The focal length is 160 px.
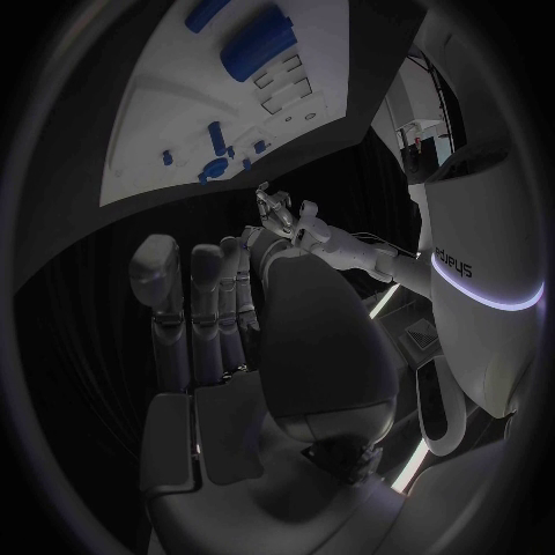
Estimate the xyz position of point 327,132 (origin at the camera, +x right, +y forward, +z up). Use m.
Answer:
(0.160, 0.367, 0.342)

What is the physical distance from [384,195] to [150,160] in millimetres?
1642

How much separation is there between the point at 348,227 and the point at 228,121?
48.99 inches

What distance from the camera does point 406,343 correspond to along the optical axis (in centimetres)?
184.8

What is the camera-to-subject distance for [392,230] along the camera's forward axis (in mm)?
1203

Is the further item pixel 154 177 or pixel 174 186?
pixel 174 186

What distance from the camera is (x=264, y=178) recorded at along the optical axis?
665 millimetres

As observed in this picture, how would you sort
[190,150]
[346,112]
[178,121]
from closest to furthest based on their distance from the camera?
[178,121] < [190,150] < [346,112]

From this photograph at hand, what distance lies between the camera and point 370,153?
3.563ft

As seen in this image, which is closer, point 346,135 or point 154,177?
point 154,177

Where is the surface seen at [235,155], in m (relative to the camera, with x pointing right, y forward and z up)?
(-0.087, 0.309, 0.223)

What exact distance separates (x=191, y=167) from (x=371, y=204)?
4.744ft

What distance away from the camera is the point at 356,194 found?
3.809ft

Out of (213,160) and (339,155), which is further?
(339,155)

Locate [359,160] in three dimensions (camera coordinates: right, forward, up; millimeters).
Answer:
(753, 1101, 825)

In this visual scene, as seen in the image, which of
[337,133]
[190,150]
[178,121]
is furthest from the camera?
[337,133]

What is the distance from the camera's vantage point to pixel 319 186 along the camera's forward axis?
104.9 cm

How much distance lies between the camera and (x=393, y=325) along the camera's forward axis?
2109mm

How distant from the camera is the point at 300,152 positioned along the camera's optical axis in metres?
0.483

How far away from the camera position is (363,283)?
137.2 cm

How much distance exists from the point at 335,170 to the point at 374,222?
20.63 inches

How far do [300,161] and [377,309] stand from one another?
1787 mm

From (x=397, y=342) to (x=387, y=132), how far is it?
7.614 feet
